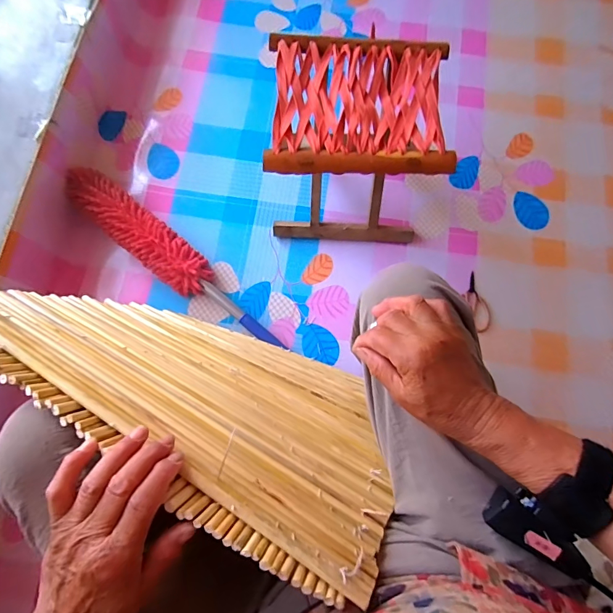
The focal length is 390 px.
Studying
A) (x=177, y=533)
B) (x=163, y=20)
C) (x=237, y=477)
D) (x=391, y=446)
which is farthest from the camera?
(x=163, y=20)

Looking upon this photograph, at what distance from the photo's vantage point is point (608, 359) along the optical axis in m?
0.717

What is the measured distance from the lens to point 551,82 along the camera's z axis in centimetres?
87.3

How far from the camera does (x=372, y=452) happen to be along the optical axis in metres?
0.451

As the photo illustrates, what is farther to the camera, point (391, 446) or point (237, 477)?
point (391, 446)

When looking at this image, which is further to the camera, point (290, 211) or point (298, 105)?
point (290, 211)

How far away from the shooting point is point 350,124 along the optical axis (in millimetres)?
571

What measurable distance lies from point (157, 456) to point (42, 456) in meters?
0.096

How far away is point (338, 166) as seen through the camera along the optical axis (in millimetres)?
568

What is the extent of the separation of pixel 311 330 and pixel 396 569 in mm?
475

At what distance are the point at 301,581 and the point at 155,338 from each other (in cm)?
34.2

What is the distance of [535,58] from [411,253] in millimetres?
569

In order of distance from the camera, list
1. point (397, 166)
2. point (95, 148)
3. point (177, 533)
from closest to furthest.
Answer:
point (177, 533) → point (397, 166) → point (95, 148)

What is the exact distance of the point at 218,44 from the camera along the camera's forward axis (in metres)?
0.876

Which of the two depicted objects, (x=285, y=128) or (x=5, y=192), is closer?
(x=285, y=128)

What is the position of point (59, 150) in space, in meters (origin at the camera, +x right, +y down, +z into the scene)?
(-0.449, -0.283, 0.704)

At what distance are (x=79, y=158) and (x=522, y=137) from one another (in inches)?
36.36

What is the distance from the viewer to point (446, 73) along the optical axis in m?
0.881

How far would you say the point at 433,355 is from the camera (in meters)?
0.310

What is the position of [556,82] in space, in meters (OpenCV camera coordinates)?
(0.560, -0.501, 0.867)

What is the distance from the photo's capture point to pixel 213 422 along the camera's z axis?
0.373 m

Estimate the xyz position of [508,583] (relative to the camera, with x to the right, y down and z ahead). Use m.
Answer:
(0.150, 0.205, 0.287)

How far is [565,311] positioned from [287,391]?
0.565 meters
